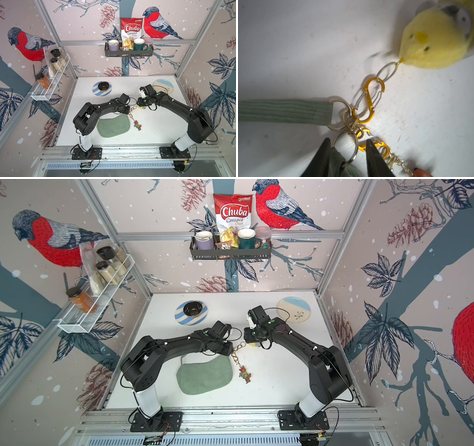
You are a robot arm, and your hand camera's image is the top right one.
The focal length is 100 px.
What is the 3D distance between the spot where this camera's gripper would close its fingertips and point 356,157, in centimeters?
3.6

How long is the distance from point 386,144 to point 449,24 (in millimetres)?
133

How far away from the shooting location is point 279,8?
0.083 meters

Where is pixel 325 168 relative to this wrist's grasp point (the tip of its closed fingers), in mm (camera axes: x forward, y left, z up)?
(-19, 17, -10)

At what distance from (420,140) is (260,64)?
0.214 metres

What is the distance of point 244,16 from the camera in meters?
0.075

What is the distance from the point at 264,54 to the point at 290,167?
10.4 centimetres

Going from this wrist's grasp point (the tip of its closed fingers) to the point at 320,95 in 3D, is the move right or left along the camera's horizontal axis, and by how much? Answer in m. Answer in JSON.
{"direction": "left", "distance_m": 0.030}

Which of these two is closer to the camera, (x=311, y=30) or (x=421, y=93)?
(x=311, y=30)

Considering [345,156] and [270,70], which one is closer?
[270,70]

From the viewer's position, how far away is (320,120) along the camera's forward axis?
3.93 inches

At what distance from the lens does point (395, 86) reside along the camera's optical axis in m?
0.133

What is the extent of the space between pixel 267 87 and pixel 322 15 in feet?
0.269

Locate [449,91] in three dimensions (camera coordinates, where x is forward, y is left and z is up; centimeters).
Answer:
(17.0, -14.8, -0.4)

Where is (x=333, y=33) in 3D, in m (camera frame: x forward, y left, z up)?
(0.100, 0.024, 0.053)

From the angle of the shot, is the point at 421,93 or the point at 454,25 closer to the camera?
the point at 454,25

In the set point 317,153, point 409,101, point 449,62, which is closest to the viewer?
point 317,153

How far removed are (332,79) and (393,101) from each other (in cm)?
8.2

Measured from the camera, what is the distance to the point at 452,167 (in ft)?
0.612

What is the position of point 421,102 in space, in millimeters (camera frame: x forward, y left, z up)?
(150, -93, -19)

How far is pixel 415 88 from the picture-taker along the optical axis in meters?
0.144

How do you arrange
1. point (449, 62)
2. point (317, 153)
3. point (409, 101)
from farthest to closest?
1. point (409, 101)
2. point (449, 62)
3. point (317, 153)

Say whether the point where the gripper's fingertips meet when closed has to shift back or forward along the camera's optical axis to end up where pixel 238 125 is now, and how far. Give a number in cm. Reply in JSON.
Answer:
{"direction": "back", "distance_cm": 1.7}

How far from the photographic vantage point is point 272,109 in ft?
0.277

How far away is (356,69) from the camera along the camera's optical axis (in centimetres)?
11.2

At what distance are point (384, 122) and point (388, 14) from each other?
0.407 ft

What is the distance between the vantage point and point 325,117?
10.1 centimetres
